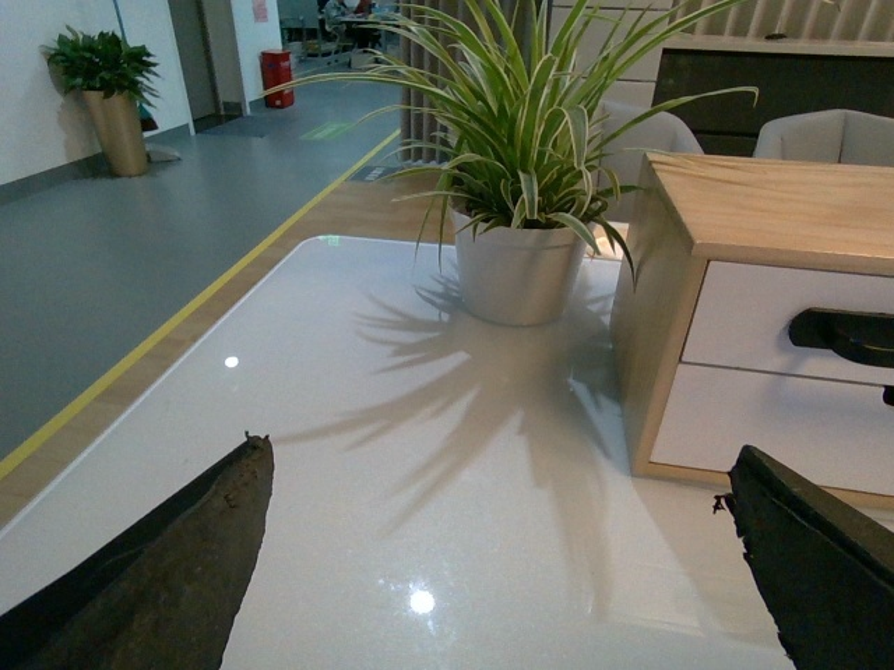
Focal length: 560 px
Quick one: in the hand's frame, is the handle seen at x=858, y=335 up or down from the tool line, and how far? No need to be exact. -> Down 0.10 m.
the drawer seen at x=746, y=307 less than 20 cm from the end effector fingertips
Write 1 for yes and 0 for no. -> 0
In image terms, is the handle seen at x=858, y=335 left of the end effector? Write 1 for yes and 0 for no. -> 0
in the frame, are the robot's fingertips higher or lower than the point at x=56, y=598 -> Higher.
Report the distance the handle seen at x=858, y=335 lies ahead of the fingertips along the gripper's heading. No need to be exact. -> 0.23 m.
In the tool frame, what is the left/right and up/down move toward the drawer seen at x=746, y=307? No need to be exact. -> Right 0.19 m, then down 0.10 m.
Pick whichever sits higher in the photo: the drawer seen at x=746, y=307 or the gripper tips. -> The drawer seen at x=746, y=307.
